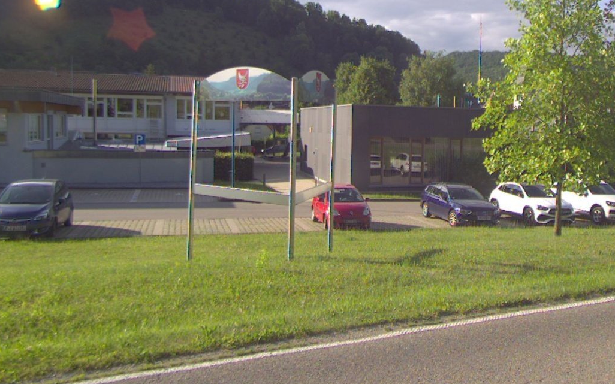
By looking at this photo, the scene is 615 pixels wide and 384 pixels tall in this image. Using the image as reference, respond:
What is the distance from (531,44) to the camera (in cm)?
1365

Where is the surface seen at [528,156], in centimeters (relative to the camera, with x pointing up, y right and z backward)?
(84, 547, -1406)

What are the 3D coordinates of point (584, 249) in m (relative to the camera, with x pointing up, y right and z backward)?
(-1.05, 5.15, -10.53)

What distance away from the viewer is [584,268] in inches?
306

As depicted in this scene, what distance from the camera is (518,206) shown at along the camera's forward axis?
2317 cm

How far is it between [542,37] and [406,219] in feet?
31.6

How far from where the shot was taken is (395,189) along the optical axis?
109 feet

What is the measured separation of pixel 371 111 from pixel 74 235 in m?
20.0

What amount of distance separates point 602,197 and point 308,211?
12.1m

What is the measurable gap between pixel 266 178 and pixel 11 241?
24.5 meters

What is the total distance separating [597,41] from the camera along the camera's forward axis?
15.5 metres

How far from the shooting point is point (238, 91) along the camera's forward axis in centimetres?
1118

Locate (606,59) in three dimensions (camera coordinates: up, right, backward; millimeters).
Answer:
(3068, 7202, -13352)

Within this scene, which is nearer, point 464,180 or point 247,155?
point 464,180

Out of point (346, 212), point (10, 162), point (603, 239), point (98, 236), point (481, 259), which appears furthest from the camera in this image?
point (10, 162)

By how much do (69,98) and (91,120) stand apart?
119 inches

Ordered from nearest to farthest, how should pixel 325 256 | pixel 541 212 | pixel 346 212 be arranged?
pixel 325 256 < pixel 346 212 < pixel 541 212

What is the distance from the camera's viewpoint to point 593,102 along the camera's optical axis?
13510 millimetres

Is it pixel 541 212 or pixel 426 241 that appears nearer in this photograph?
pixel 426 241

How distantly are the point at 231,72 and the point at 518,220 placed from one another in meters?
14.1

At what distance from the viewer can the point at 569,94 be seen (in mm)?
13804

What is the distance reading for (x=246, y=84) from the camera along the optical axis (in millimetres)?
11066

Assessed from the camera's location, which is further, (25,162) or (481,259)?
(25,162)
